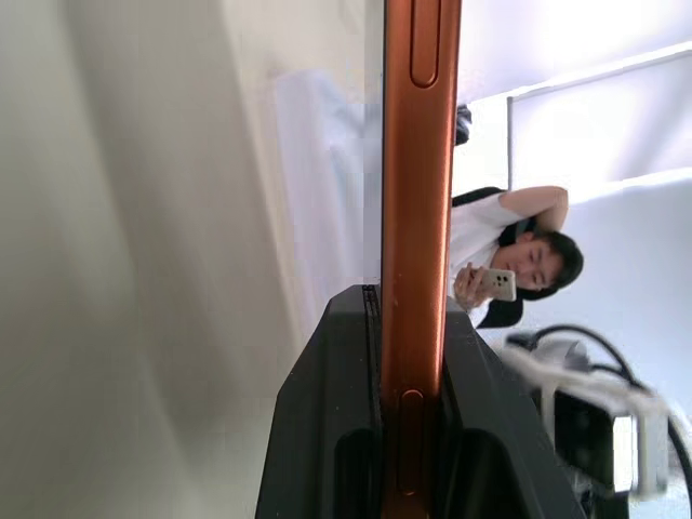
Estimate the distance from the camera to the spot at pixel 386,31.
61 mm

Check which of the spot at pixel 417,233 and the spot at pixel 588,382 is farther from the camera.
The spot at pixel 588,382

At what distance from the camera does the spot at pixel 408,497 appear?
66 mm

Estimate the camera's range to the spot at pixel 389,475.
65 mm

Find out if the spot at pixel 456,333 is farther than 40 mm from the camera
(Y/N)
Y

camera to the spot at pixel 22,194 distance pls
86 mm

